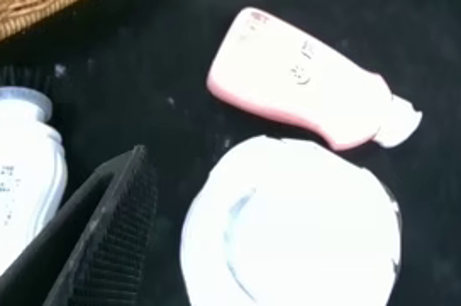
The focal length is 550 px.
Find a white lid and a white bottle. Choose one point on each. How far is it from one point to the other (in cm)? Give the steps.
White lid: pixel (402, 119), depth ≈ 30.3 cm
White bottle: pixel (11, 159), depth ≈ 21.8 cm
Gap across the image ≈ 17.2 cm
Depth gap = 30.3 − 21.8 = 8.5 cm
Total distance = √(gap across the image² + depth gap²) = √(17.2² + 8.5²) = 19.2 cm
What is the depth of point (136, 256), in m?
0.107
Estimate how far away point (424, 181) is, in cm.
31.6
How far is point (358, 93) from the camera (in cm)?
29.3
